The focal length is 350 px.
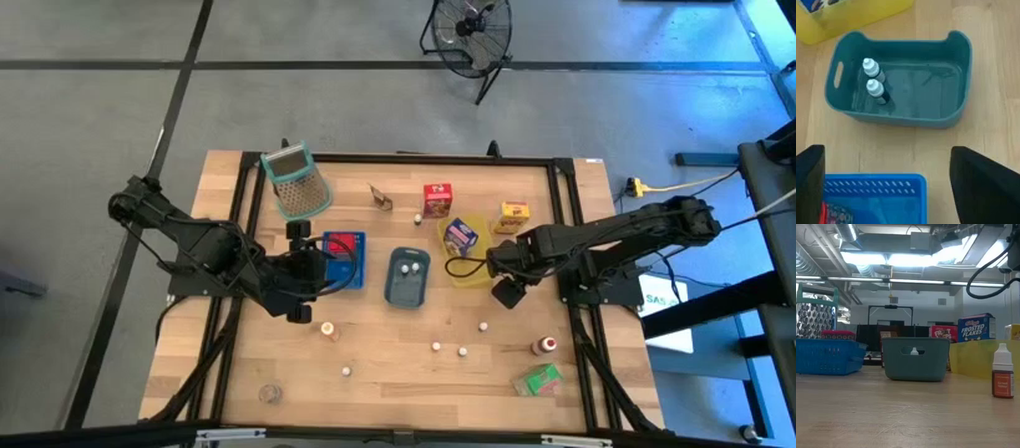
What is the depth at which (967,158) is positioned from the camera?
98mm

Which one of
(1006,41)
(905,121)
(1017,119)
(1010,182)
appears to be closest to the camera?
(1010,182)

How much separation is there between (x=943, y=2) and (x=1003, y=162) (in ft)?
0.716

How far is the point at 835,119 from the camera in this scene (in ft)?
1.437

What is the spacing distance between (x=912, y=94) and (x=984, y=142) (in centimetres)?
9.9

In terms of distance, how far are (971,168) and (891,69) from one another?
358 millimetres

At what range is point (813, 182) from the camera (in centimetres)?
8.4

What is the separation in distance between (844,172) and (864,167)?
0.086ft

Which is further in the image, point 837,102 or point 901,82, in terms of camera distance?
point 901,82

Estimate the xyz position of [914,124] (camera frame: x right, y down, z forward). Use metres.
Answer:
(0.005, 0.014, 0.386)

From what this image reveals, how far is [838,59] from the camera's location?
406 millimetres

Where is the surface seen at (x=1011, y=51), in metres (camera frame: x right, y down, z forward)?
(0.117, -0.070, 0.422)

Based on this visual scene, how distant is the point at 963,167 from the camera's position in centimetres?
9.9

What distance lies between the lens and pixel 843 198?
39.1cm

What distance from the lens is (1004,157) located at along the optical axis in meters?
0.383

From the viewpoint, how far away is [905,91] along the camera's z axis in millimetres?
429

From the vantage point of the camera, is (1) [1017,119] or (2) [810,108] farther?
(2) [810,108]

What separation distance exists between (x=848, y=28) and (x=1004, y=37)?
20.1cm

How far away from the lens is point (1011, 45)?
1.392 ft

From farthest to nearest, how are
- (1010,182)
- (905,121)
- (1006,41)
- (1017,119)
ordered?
(1006,41) > (1017,119) > (905,121) > (1010,182)

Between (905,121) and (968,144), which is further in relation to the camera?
(968,144)

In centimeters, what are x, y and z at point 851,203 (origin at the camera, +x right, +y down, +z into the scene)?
(-6.4, 10.1, 38.9)

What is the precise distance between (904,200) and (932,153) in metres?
0.061
